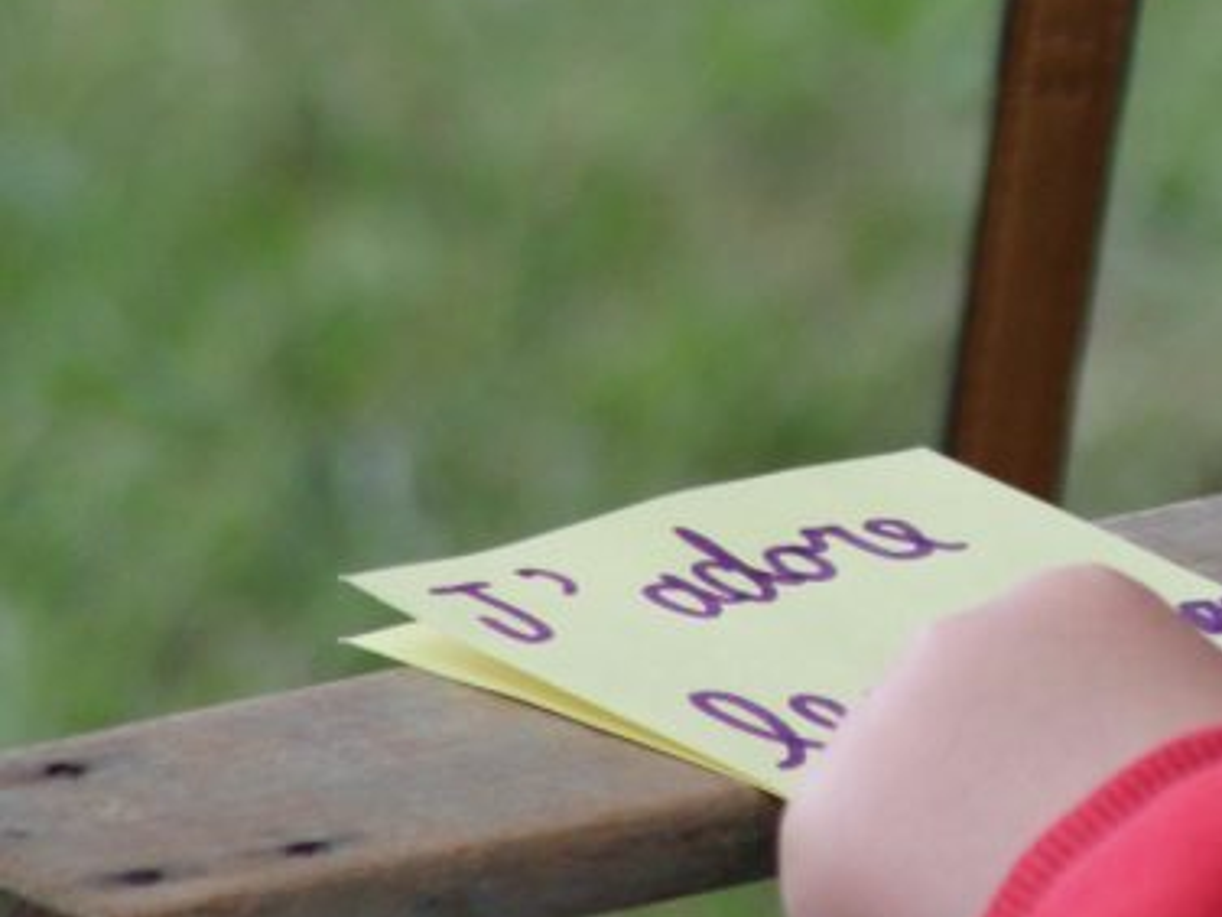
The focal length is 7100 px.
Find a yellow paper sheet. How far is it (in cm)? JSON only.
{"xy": [739, 603], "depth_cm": 103.8}
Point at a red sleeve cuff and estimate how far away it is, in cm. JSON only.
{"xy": [1087, 843], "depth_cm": 84.6}
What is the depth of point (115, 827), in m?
0.94
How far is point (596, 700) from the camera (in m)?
1.00
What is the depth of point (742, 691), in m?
1.01
